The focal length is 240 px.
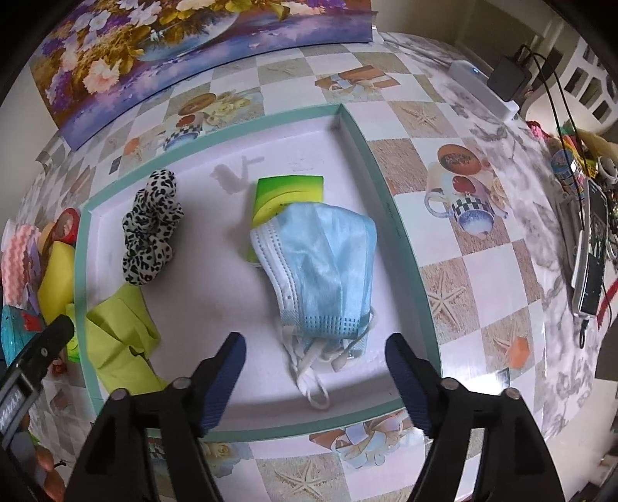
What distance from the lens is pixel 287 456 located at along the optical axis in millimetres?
142

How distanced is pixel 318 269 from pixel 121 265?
0.643ft

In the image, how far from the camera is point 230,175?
0.617 feet

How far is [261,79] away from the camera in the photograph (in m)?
0.22

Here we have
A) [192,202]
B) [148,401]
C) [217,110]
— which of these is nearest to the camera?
[148,401]

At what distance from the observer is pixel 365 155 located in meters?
0.16

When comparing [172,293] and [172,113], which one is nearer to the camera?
[172,293]

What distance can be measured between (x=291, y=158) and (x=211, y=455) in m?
0.27

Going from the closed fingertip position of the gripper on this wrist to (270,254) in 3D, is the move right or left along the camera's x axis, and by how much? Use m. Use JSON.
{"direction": "left", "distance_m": 0.024}

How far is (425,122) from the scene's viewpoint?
19.7 centimetres

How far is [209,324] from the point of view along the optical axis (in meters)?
0.16

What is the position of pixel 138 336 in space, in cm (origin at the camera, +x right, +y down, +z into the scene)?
(-15.1, 5.6, 15.9)

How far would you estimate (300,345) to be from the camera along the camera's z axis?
0.465 feet

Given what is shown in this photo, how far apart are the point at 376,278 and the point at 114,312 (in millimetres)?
236

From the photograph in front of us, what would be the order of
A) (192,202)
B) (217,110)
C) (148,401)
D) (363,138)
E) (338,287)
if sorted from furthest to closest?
1. (217,110)
2. (192,202)
3. (363,138)
4. (338,287)
5. (148,401)

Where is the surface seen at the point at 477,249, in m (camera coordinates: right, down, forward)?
(0.141, -0.019, 0.168)

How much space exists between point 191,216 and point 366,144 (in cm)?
15.4

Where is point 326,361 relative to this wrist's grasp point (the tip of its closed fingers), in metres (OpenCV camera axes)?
(0.008, 0.023, 0.021)

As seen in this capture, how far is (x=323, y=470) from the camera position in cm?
13.8

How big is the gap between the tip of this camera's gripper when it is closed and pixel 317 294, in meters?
0.02

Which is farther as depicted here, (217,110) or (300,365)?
(217,110)

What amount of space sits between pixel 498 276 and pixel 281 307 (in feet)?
0.60

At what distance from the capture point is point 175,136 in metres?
0.21

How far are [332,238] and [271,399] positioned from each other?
119 millimetres

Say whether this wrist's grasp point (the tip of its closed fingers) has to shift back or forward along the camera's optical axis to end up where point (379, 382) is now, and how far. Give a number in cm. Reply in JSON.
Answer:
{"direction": "forward", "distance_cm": 2.1}

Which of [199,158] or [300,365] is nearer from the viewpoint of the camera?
[300,365]

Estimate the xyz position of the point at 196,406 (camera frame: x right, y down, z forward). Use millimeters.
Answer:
(-39, 44, 63)
